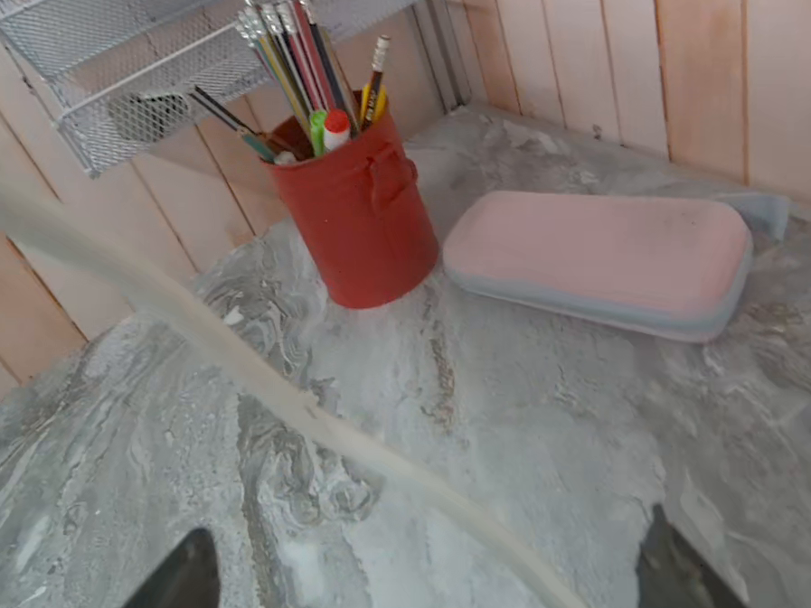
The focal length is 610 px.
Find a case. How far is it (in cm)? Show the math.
Position in the image: (601, 259)
Edge pixels: (441, 266), (751, 268)
Apparent size = sqrt((751 - 441)^2 + (268 - 266)^2) = 310 px
Physical size: about 17.7 cm
Depth = focal length * physical size / apparent size = 610 * 17.7 / 310 = 34.8 cm
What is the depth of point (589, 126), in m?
0.544
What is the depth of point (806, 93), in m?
0.364
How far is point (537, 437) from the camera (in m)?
0.303
